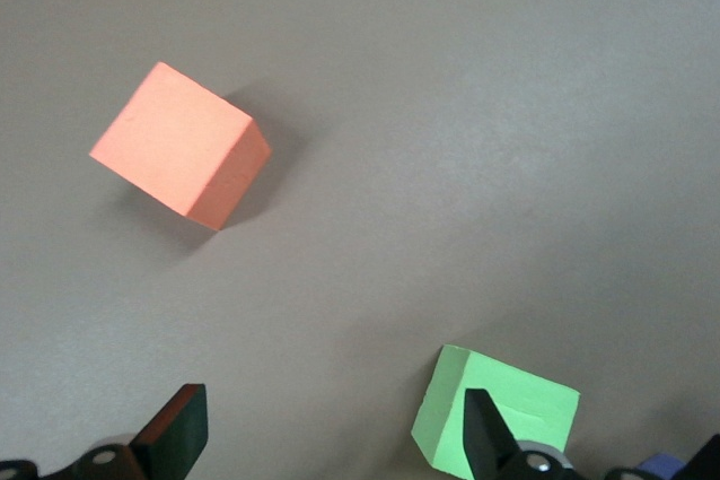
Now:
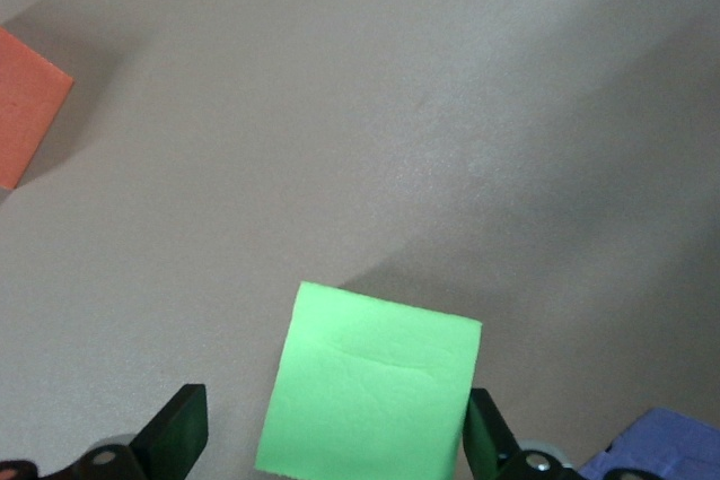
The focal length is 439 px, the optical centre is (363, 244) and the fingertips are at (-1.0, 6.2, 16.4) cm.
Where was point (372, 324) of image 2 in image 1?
[512, 384]
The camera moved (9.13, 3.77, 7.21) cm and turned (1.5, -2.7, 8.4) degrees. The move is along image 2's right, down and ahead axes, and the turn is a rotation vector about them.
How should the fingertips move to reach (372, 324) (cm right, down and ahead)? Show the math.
Same point in image 1: (512, 384)
Lens distortion: small
Without the rotation = (512, 384) rotated by (-1.5, 2.7, -8.4) degrees = (557, 374)
Shift in x = 557 - 372 = 185 px
Pixels from centre = 557 - 363 = 194 px
Depth = (focal length · move right - pixels from centre · move ahead) / shift = (439 · 9.13 - 194 · 7.21) / 185 = (4008.07 - 1398.74) / 185 = 2609.33 / 185 = 14.1 cm
Right of the camera = (x - centre x) · depth / focal length = (372 - 363) · 14.1 / 439 = 0.3 cm
Down from the camera = (y - centre y) · depth / focal length = (324 - 244) · 14.1 / 439 = 2.6 cm
From the fingertips = (right, down, depth) - fingertips = (0.3, 2.6, 14.1) - (-1.0, 6.2, 16.4) = (1.3, -3.6, -2.3) cm
Would closing now pinch that exact spot? no
